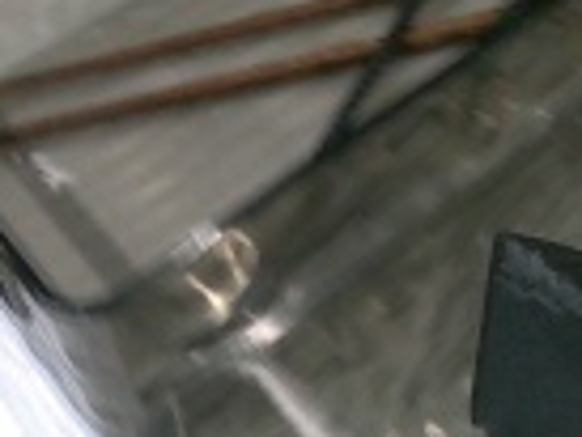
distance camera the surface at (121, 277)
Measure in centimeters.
25
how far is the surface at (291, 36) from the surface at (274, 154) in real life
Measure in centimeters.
5
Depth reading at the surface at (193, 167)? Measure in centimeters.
28
